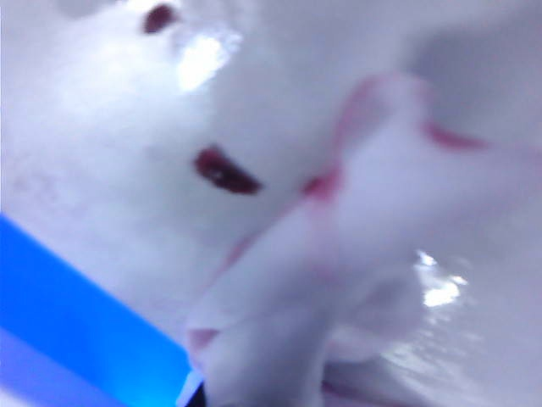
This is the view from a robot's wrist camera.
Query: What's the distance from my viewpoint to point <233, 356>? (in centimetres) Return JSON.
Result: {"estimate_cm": 9.4}
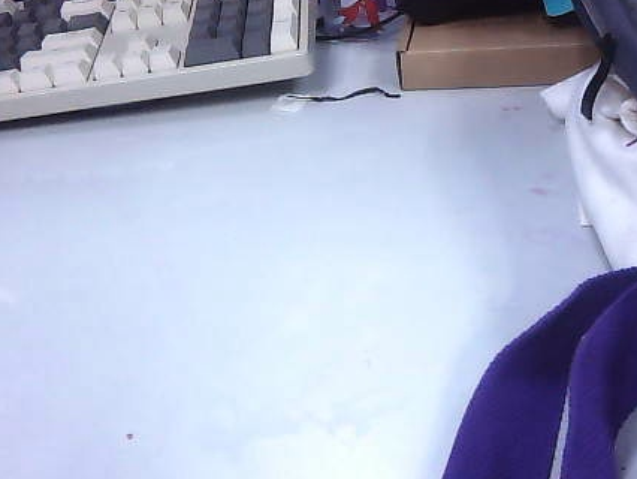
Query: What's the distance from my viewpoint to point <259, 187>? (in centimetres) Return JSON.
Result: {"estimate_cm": 39.7}
